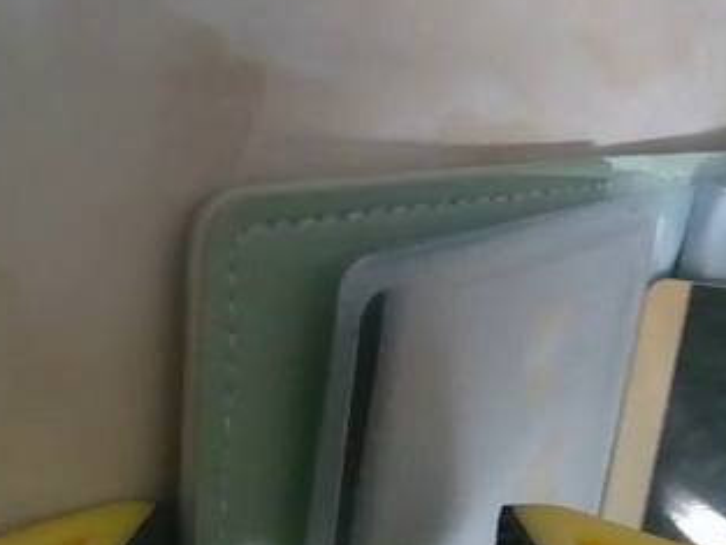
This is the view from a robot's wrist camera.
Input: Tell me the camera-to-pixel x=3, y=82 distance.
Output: 69 millimetres
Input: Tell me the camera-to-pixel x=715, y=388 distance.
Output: 128 millimetres
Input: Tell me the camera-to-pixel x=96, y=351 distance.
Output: 83 millimetres
